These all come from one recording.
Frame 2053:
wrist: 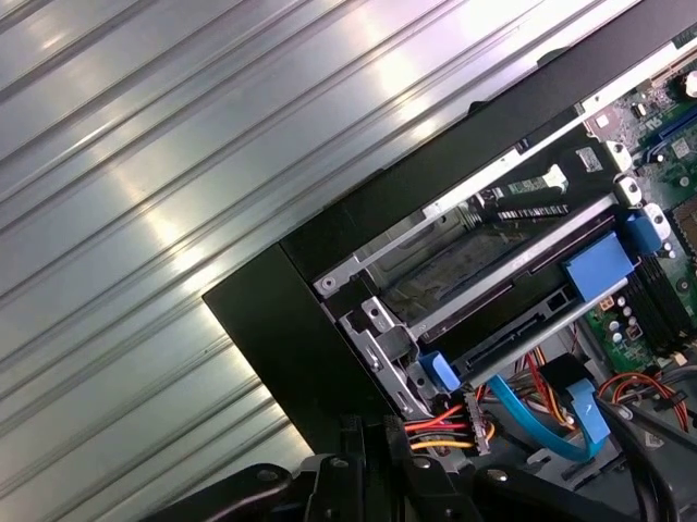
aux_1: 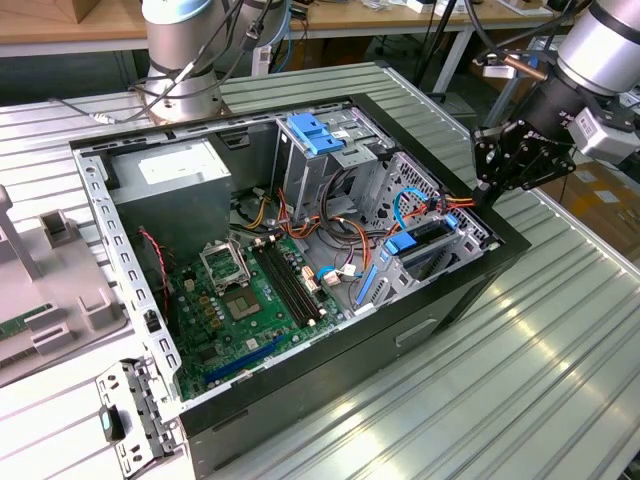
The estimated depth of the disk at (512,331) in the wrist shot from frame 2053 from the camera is 7.4 inches.
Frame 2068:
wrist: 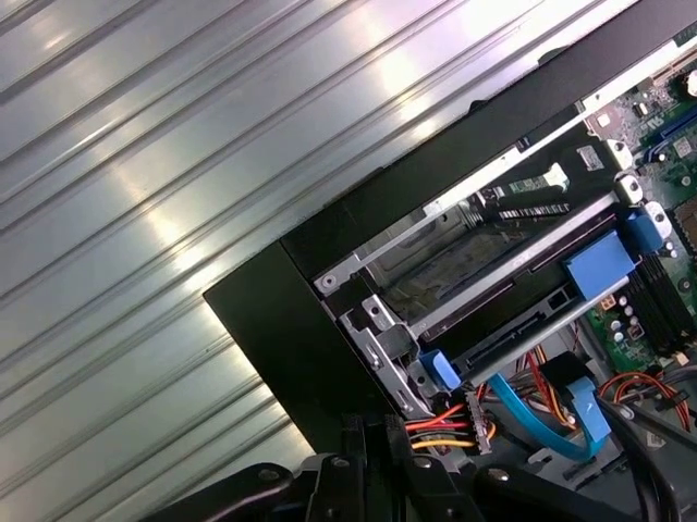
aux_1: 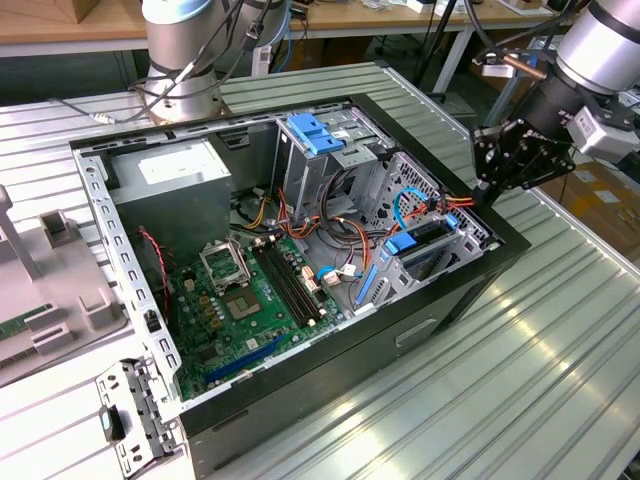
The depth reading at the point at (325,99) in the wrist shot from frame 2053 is 12.8 inches.
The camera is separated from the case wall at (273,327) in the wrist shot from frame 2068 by 6.3 inches.
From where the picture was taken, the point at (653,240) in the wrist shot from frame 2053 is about 7.0 inches away.
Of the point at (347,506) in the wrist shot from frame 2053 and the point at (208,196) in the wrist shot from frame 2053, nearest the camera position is the point at (347,506) in the wrist shot from frame 2053.
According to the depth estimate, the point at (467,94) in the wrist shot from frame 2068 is 13.1 inches from the camera.
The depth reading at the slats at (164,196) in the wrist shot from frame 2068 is 12.7 inches.
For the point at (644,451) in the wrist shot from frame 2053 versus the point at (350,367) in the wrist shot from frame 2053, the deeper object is the point at (644,451) in the wrist shot from frame 2053.
